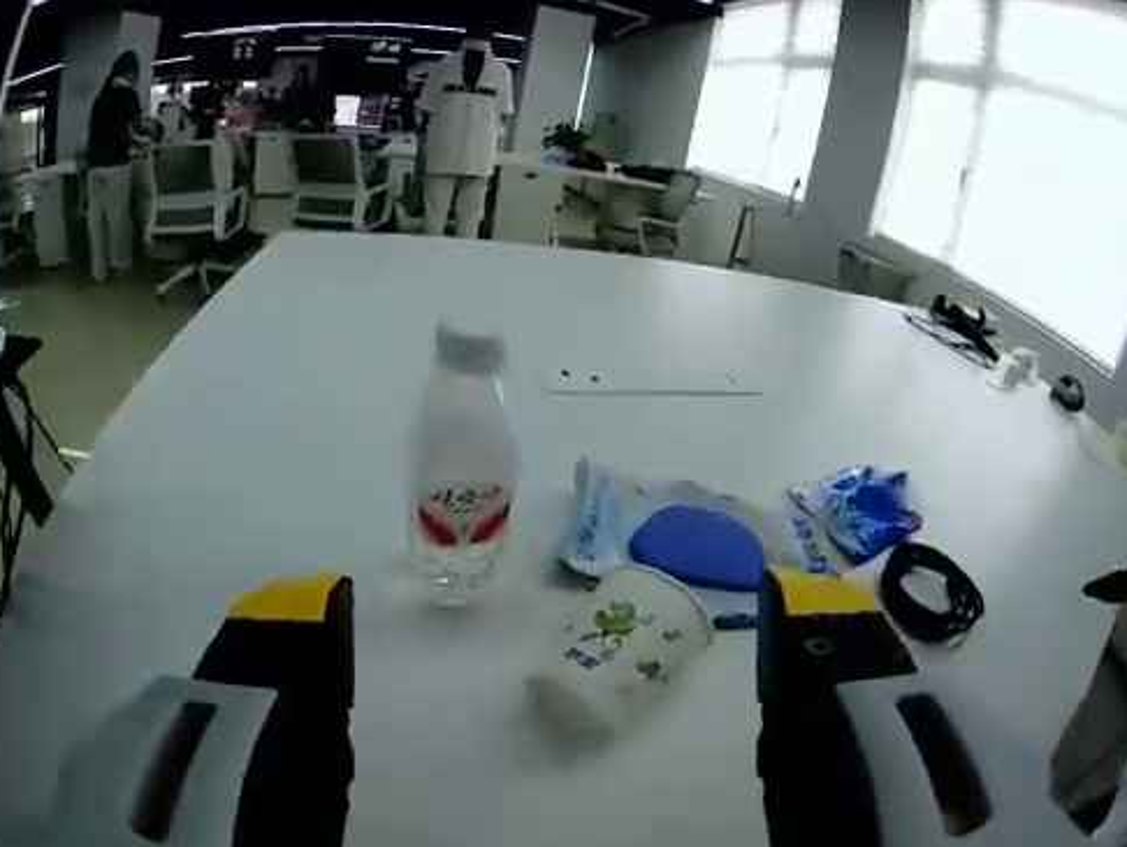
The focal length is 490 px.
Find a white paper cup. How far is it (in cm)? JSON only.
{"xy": [624, 646], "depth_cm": 20.0}
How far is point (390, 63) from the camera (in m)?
2.623
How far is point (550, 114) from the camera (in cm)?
535.3
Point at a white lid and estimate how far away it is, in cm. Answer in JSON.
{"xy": [464, 351], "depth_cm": 19.7}
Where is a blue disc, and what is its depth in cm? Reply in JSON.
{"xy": [708, 548], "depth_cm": 32.6}
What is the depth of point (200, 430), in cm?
34.5
